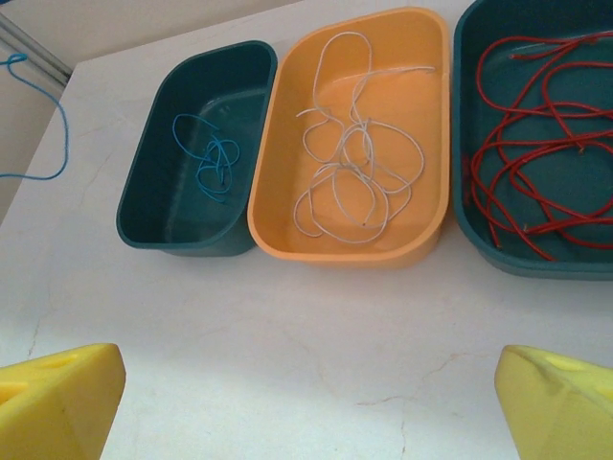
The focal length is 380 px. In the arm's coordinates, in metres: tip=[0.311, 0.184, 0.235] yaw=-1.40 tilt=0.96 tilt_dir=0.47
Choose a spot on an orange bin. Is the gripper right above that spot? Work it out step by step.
Orange bin: pixel (407, 37)
Where the gripper would land: (423, 391)
Offset right in the image ≈ 0.029 m (measured parallel to the ground, though from here the point appears left of the landing spot)
Offset up in the image ≈ 0.310 m
Image right, in the arm's axes = (cos(yaw), sin(yaw)) = (cos(-1.40), sin(-1.40)) = (0.170, -0.985)
Image up, in the arm's axes = (-sin(yaw), cos(yaw)) = (0.985, 0.170)
Move = offset right × image right + offset up × image up = 0.029 × (0.170, -0.985) + 0.310 × (0.985, 0.170) = (0.310, 0.024) m
New position = tip + move = (0.311, 0.184) + (0.310, 0.024) = (0.621, 0.208) m
Distance to move = √(0.310² + 0.024²) = 0.311 m
Lined up (within 0.02 m)? 0.311 ≥ 0.02, so no
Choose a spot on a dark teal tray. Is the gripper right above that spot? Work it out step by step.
Dark teal tray: pixel (222, 85)
Where the gripper would land: (423, 391)
Offset right in the image ≈ -0.199 m
Offset up in the image ≈ 0.354 m
Image right, in the arm's axes = (cos(yaw), sin(yaw)) = (cos(-1.40), sin(-1.40)) = (0.170, -0.985)
Image up, in the arm's axes = (-sin(yaw), cos(yaw)) = (0.985, 0.170)
Move = offset right × image right + offset up × image up = -0.199 × (0.170, -0.985) + 0.354 × (0.985, 0.170) = (0.315, 0.256) m
New position = tip + move = (0.311, 0.184) + (0.315, 0.256) = (0.626, 0.440) m
Distance to move = √(0.315² + 0.256²) = 0.406 m
Lined up (within 0.02 m)? 0.406 ≥ 0.02, so no
